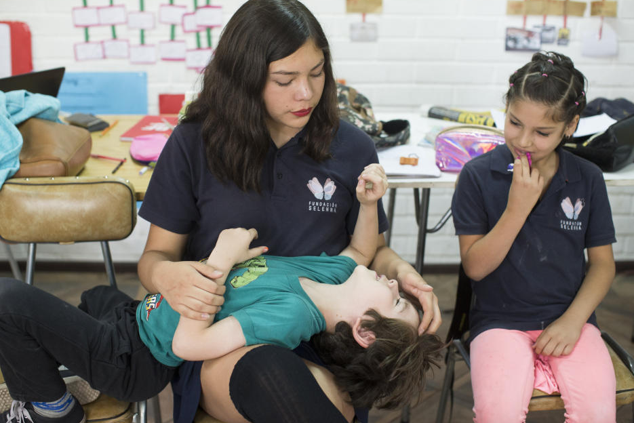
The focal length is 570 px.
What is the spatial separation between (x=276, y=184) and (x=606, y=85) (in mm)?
2296

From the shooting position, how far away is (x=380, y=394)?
1.24m

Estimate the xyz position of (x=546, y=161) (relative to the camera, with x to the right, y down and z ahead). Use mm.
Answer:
(653, -142, 1625)

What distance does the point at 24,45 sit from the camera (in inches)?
110

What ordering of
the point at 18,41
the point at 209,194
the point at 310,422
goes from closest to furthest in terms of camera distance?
the point at 310,422 < the point at 209,194 < the point at 18,41

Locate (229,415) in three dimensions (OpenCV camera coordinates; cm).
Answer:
(-19, 44, 123)

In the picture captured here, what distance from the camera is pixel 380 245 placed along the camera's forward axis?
1.61 metres

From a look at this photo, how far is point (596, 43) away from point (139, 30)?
2.29m

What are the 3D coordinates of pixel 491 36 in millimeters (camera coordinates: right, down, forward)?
(882, -880, 2884)

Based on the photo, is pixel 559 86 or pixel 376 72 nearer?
pixel 559 86

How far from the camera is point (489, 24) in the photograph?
286cm

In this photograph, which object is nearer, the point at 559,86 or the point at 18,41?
the point at 559,86

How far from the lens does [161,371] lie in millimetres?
1321

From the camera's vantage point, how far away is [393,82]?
2.95m

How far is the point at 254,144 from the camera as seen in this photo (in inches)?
55.8

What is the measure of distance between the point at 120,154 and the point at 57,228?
0.54m

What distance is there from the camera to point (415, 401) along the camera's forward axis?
2.22 metres

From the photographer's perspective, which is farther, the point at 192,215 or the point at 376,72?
the point at 376,72

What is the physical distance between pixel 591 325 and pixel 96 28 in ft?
8.30

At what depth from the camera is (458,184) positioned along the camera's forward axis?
1.63 meters

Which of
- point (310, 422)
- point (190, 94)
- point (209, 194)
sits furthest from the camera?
point (190, 94)

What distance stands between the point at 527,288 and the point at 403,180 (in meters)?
0.49

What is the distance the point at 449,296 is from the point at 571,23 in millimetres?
1513
